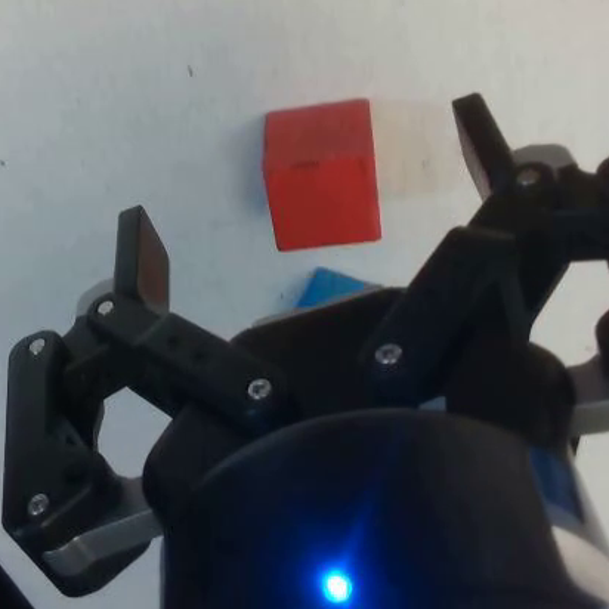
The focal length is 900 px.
Operator: Is the red block small enough across to fit a 30 millimetres opening?
Robot: no
Operator: How far back from the lens is the red block? Roughly is fine. Say it as you would aloud.
Robot: three hundred ninety-eight millimetres
